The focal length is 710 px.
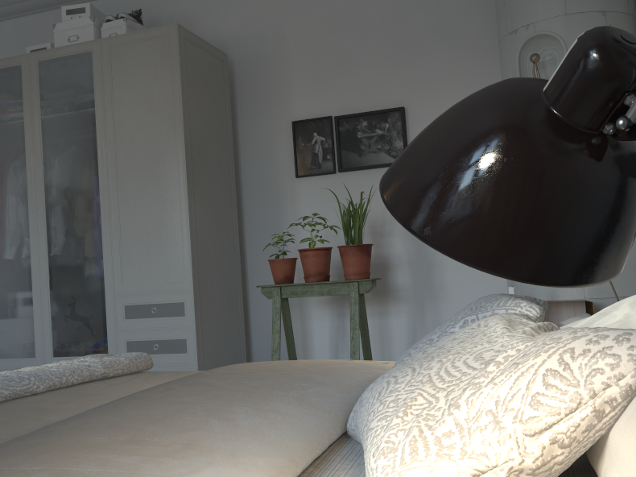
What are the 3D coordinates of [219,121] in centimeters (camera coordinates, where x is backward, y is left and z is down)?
(-414, 57, -68)

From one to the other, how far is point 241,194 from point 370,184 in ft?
2.68

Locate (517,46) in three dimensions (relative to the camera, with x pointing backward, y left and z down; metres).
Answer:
(-3.31, -0.92, -0.88)

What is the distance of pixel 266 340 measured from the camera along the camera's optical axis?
433 cm

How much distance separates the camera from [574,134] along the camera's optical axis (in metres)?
0.38

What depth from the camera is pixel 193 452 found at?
96cm

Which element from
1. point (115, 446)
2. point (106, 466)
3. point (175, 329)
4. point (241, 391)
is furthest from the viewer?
point (175, 329)

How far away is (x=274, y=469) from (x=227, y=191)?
10.9ft

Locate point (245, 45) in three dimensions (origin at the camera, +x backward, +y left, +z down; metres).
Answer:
(-4.42, 0.45, -1.20)

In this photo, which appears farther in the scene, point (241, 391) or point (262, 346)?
point (262, 346)

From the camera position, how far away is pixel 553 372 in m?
0.77

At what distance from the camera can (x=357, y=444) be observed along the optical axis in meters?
1.18

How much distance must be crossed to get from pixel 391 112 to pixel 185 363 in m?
1.82

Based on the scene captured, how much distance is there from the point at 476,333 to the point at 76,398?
1036 millimetres

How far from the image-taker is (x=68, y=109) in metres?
6.36

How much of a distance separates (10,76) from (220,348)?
4.55 meters

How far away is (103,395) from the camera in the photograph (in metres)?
1.72

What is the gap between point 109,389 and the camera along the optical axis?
1.81 m

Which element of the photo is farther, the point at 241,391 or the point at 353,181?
the point at 353,181

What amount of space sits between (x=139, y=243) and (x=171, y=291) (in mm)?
318

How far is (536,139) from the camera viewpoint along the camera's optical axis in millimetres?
373

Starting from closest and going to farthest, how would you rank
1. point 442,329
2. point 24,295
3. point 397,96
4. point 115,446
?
point 115,446 < point 442,329 < point 397,96 < point 24,295
